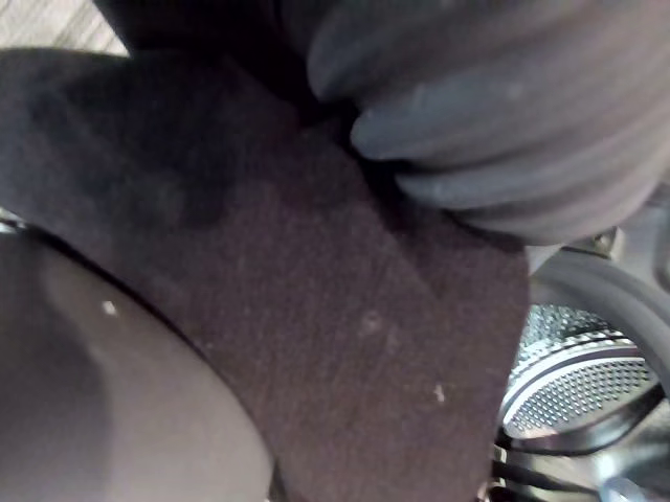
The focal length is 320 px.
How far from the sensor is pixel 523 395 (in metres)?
0.595

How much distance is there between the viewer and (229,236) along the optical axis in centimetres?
11.0

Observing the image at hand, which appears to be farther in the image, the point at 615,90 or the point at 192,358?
the point at 192,358

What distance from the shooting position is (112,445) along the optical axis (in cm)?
8.2

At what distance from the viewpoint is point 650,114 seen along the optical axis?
72mm

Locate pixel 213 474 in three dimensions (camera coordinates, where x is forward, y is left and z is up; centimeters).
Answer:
(9.6, 3.9, -6.5)

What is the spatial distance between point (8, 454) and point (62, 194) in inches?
3.45

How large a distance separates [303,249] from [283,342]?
35mm

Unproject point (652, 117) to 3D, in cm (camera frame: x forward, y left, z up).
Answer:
(7.3, -7.3, 3.4)

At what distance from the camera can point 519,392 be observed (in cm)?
59.8

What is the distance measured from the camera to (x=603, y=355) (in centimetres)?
54.2

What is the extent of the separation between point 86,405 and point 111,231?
5.7cm

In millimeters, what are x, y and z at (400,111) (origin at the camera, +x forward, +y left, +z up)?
(90, -16, 43)

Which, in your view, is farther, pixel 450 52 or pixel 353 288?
pixel 353 288

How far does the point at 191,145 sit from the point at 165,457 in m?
0.092

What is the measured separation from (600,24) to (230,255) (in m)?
0.111

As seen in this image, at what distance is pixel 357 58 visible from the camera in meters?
0.084

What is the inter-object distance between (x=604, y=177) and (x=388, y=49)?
0.219 ft

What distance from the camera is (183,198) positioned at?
101 mm

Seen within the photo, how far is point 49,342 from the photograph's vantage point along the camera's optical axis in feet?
0.276
